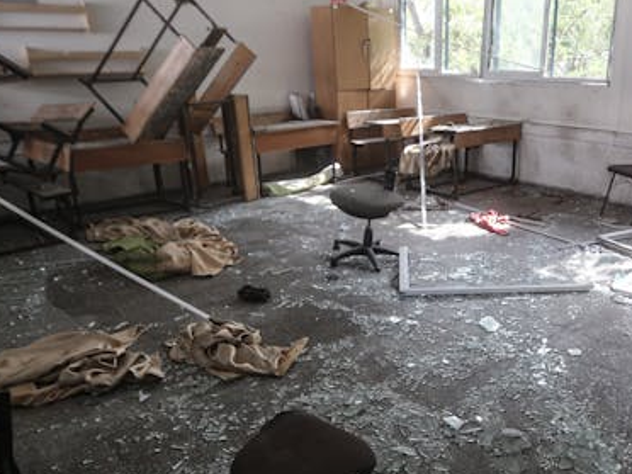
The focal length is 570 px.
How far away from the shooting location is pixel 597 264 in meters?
4.13

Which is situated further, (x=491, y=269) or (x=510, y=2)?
(x=510, y=2)

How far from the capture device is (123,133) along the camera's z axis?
6274 millimetres

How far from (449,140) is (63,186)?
3864 millimetres

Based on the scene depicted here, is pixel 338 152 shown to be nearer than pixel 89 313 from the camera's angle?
No

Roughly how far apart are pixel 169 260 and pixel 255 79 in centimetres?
384

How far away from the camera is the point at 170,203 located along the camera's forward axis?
256 inches

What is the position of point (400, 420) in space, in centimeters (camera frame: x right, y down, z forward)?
(38, 83, 249)

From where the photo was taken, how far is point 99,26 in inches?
255

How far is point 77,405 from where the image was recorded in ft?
9.46

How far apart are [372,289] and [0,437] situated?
2.66 meters

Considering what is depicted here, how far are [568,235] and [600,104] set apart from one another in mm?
1908

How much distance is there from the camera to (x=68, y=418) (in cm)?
278

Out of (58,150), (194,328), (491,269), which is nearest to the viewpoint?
(194,328)

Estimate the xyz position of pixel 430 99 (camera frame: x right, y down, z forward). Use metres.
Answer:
(1.61, -1.86, 7.84)

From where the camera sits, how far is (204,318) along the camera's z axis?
3606mm

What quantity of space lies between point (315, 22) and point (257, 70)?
96 centimetres

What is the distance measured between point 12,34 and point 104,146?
148cm

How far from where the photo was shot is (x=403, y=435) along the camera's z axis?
2377 mm

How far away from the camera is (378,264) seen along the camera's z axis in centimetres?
441

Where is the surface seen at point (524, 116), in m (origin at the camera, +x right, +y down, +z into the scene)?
(2.53, -1.45, 6.69)

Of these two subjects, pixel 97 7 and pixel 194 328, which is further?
pixel 97 7

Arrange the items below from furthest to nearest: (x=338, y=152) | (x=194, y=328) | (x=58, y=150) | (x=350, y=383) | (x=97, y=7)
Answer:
(x=338, y=152) → (x=97, y=7) → (x=58, y=150) → (x=194, y=328) → (x=350, y=383)
